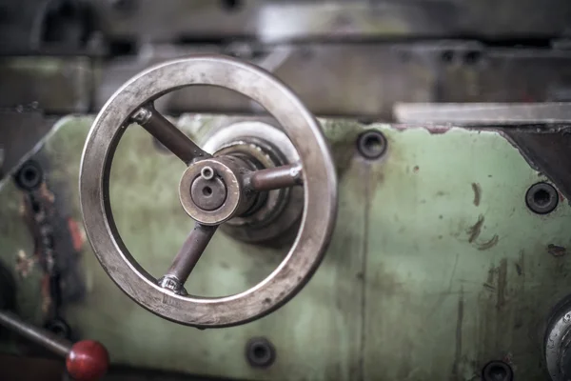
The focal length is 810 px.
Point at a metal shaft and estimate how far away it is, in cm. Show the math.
Position in the image: (168, 135)
Opposite edges: (138, 110), (205, 157)
Span in the image = √((205 − 138)² + (157 − 110)²) = 82 px
True span ≈ 6.2 cm
Depth = focal length × true span ÷ span in the image = 810 × 6.2 ÷ 82 = 61.2 cm
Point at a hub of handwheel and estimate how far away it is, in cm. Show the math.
Position in the image: (216, 190)
Opposite edges: (183, 207), (254, 168)
Span in the image = √((254 − 183)² + (207 − 168)²) = 81 px
True span ≈ 6.0 cm
Depth = focal length × true span ÷ span in the image = 810 × 6.0 ÷ 81 = 60.0 cm
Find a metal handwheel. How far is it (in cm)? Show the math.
Position in the image: (209, 191)
Opposite edges: (167, 62), (251, 319)
Span in the image = √((251 − 167)² + (319 − 62)²) = 270 px
True span ≈ 19.8 cm
Depth = focal length × true span ÷ span in the image = 810 × 19.8 ÷ 270 = 59.4 cm
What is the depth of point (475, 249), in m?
0.669
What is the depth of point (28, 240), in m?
0.763
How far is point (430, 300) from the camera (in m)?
0.683
